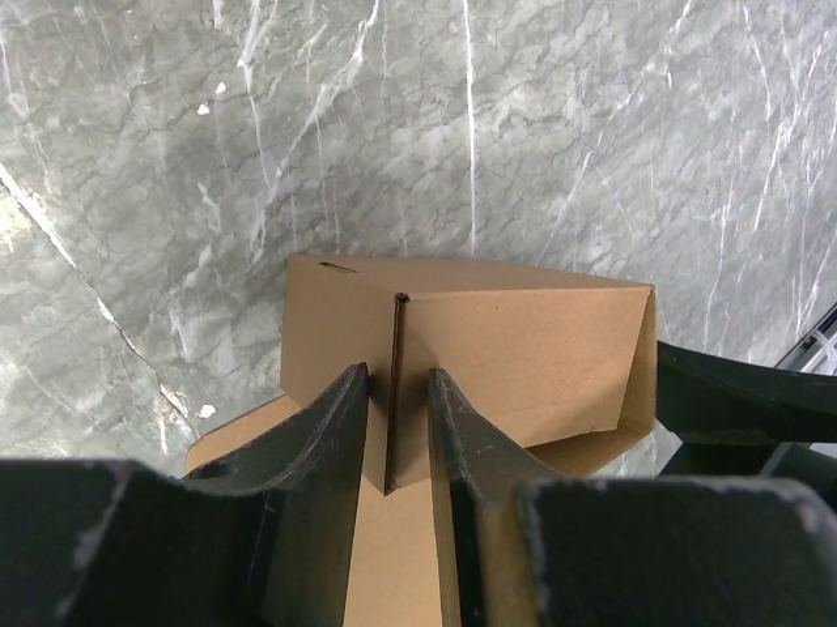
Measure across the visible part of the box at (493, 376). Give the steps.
True size ≈ 15.2 cm
Edges: (281, 373), (654, 379)
Size in pixels = sqrt((654 - 281)^2 + (379 - 373)^2) = 373 px
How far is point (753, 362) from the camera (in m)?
0.437
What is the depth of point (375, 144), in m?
0.232
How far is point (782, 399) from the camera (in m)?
0.180
